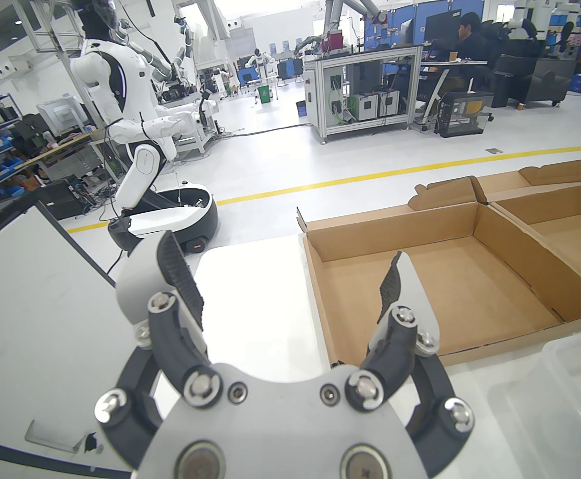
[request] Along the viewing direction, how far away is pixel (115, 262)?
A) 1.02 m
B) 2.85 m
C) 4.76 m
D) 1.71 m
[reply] D
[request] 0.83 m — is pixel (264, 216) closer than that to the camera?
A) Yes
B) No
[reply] B
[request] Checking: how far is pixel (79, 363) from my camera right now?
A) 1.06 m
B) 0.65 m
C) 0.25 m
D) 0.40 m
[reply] D
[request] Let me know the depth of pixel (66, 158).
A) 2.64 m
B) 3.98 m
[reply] A
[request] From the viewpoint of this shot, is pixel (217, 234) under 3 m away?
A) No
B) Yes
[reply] B
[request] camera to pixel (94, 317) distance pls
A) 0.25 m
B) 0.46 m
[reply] B
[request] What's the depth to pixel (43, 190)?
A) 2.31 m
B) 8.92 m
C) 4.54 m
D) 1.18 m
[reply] A
